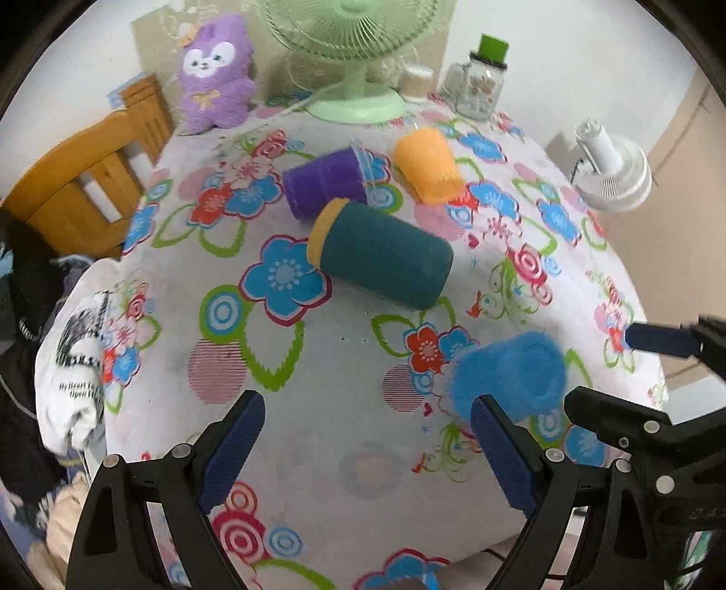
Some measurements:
Tell me the distance between the purple cup located at (328, 181) and the orange cup located at (429, 164). (in millimeters) A rough figure will do. Format: JSON
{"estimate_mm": 110}
Tell me the distance between the flowered worktop located at (317, 354) and pixel (571, 230). (in millimeters) A rough figure will do. Format: JSON
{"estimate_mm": 382}
Tell me the distance between the blue cup located at (510, 374) and the teal cup located at (386, 256). (in millimeters) A rough figure will do. Format: JSON
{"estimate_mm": 119}
Tell me the distance between pixel (381, 183) and pixel (330, 523). (in millimeters) A rough figure will do. Format: JSON
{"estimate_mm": 344}
